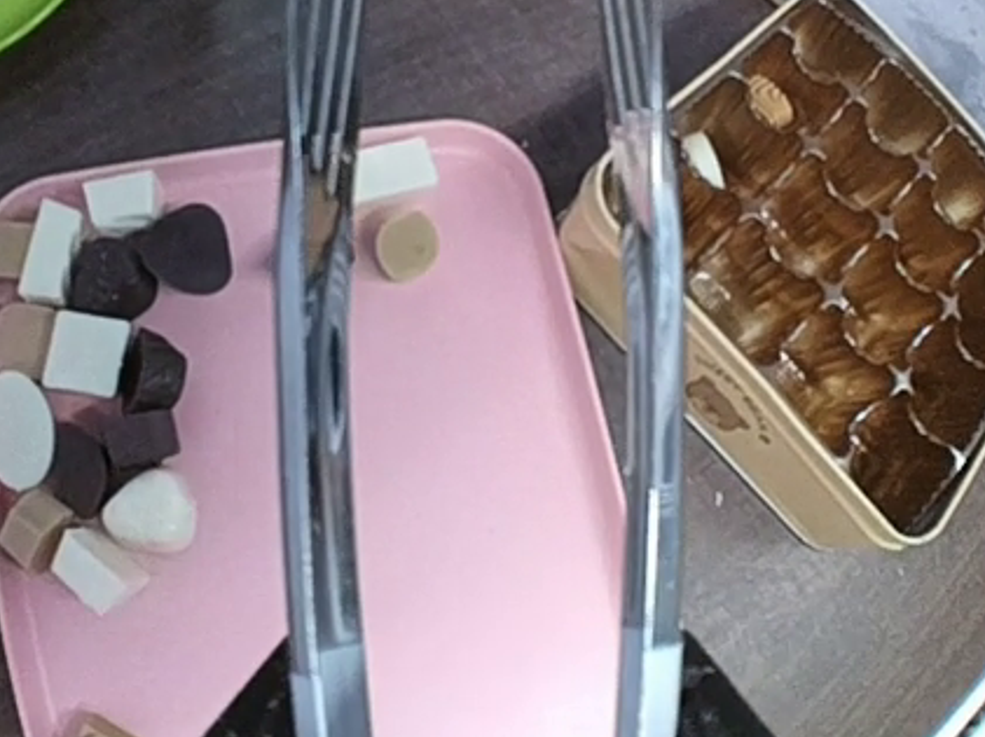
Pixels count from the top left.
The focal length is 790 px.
1. Is the chocolate located at (186, 249) neither right of the centre nor in the exact middle of the photo?
yes
2. From the camera's view, which side of the gripper, left or right, is opposite the side the chocolate located at (186, 249) is on?
right
